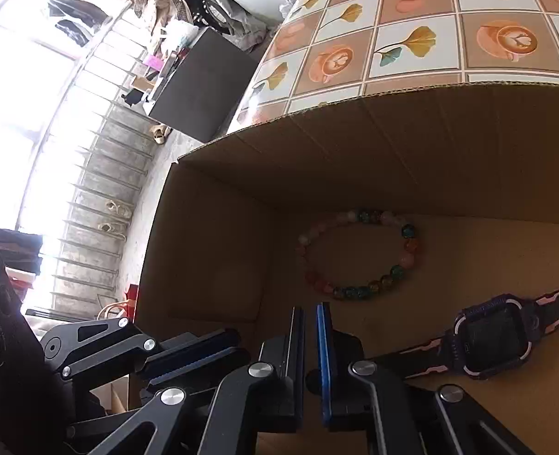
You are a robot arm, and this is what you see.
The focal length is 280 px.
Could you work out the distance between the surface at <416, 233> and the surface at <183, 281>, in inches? About 6.6 in
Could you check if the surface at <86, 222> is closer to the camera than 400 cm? Yes
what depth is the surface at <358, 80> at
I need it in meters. About 0.252 m
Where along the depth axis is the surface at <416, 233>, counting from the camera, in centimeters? About 17.3 cm
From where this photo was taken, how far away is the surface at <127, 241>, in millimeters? About 2162 mm
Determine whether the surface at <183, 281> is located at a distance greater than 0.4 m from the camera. No
